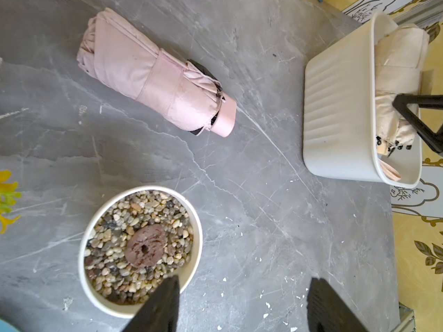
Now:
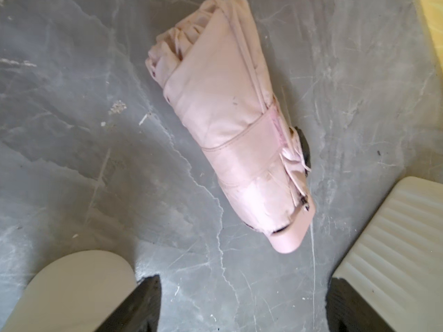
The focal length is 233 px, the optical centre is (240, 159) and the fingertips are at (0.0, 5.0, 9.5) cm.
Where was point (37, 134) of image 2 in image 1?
[49, 144]
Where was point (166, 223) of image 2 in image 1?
[154, 166]
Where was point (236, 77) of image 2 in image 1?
[127, 45]
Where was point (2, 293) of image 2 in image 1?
[80, 247]
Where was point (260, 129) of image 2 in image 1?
[160, 66]
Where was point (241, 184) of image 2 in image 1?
[171, 103]
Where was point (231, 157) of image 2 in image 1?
[153, 89]
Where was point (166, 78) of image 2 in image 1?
[92, 65]
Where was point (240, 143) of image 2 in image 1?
[153, 78]
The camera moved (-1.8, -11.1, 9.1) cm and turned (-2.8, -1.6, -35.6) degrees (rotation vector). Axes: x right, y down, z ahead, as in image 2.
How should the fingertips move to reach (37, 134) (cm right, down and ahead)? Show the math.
Same point in image 1: (49, 144)
Lens distortion: small
Without the rotation = (49, 144) rotated by (2.8, 1.6, 35.6) degrees = (104, 27)
Disparity in y = 27 − 134 = -107 px
Pixels from centre = 27 − 159 = -132 px
Depth = (focal length × move down − pixels from centre × move ahead) / disparity = (233 × (-11.1) − (-132) × 9.1) / (-107) = (-2586.3 − (-1201.2)) / (-107) = -1385.1 / (-107) = 12.9 cm
Right of the camera = (x − centre x) × depth / focal length = (37 − 240) × 12.9 / 233 = -11.2 cm
Down from the camera = (y − centre y) × depth / focal length = (134 − 159) × 12.9 / 233 = -1.4 cm
From the fingertips = (right, down, depth) − fingertips = (-11.2, -1.4, 12.9) − (0.0, 5.0, 9.5) = (-11.2, -6.4, 3.4) cm
Between the fingers? no
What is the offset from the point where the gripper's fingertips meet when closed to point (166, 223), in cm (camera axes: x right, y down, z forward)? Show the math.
Same point in image 1: (154, 166)
Lens distortion: small
Without the rotation = (154, 166) rotated by (2.8, 1.6, 35.6) degrees = (176, 106)
Disparity in y = 106 − 223 = -117 px
Pixels from centre = 106 − 159 = -53 px
Depth = (focal length × move down − pixels from centre × move ahead) / disparity = (233 × (-11.1) − (-53) × 9.1) / (-117) = (-2586.3 − (-482.3)) / (-117) = -2104 / (-117) = 18.0 cm
Right of the camera ≈ -5.8 cm
Down from the camera ≈ 4.7 cm
From the fingertips = (right, down, depth) − fingertips = (-5.8, 4.7, 18.0) − (0.0, 5.0, 9.5) = (-5.8, -0.3, 8.5) cm
Between the fingers? no
